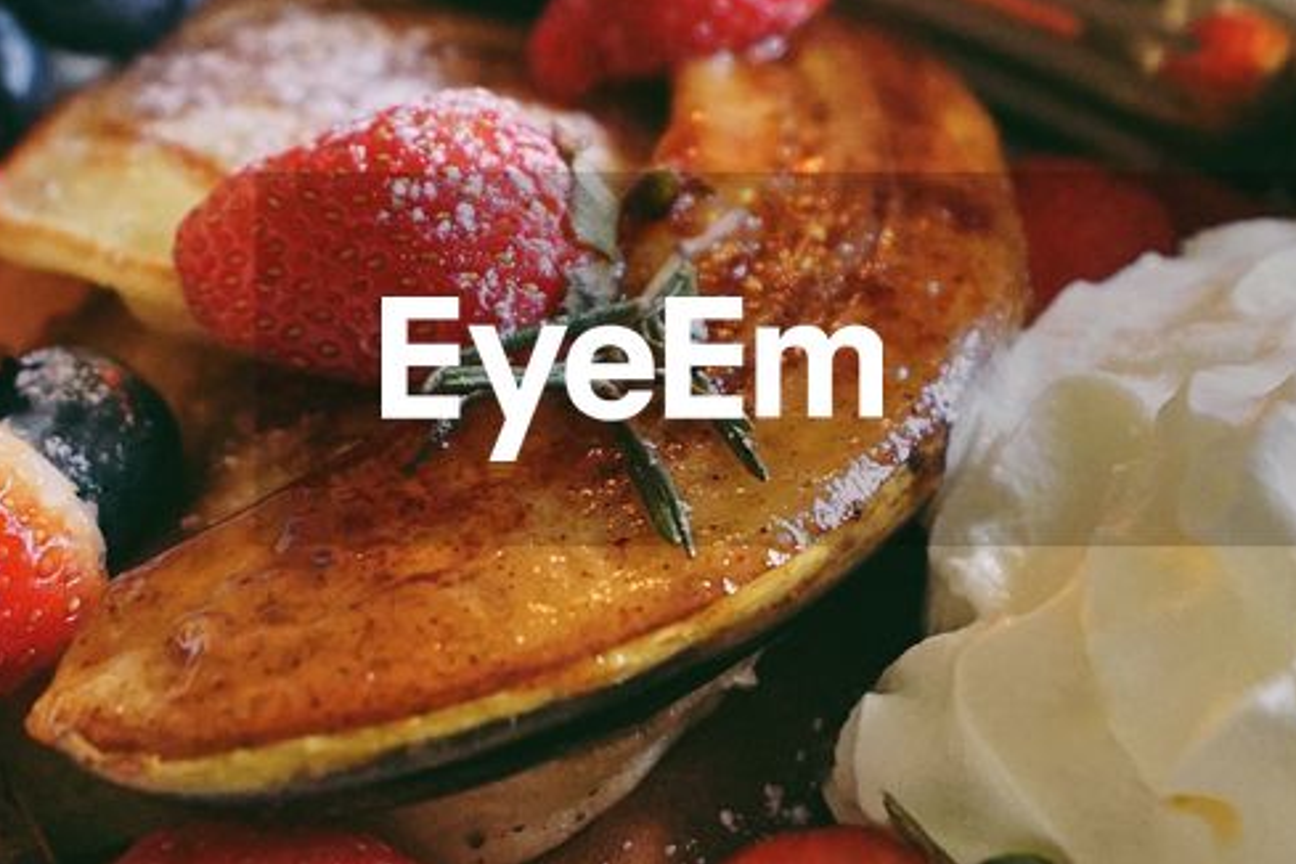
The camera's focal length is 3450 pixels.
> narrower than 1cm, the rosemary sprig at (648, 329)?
no
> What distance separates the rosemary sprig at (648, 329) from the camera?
23.7cm
